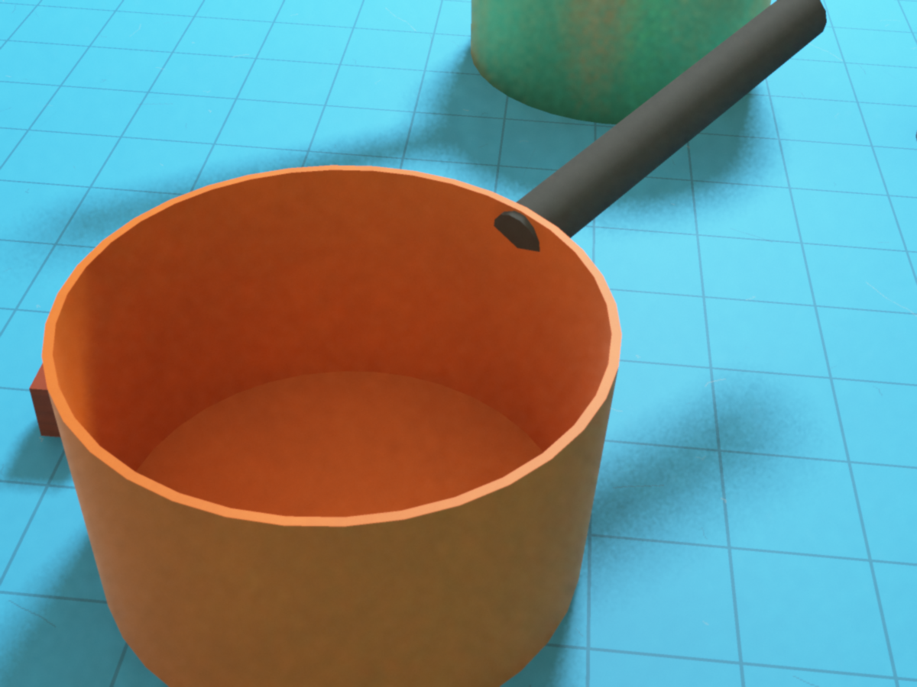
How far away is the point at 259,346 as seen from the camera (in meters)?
0.467

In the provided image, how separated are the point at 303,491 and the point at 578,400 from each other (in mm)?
103

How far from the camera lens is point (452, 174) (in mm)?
610

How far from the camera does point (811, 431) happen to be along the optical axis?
0.474 meters

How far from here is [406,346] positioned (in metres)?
0.476

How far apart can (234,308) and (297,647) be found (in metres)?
0.155

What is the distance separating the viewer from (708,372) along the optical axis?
0.499 metres

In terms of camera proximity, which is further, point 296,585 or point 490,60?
point 490,60

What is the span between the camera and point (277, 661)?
0.341 meters

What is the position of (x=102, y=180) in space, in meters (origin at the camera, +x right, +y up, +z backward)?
(-0.172, 0.079, -0.596)

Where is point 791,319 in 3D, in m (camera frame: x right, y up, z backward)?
(0.143, 0.010, -0.528)

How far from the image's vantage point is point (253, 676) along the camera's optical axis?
348 mm

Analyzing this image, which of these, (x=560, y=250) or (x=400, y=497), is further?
(x=400, y=497)

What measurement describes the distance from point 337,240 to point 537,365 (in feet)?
0.282

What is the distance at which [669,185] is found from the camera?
609mm

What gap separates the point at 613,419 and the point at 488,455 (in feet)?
0.181

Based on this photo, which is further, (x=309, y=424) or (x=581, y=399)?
(x=309, y=424)

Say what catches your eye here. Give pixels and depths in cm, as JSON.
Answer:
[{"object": "pot", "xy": [360, 405], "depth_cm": 47.1}]
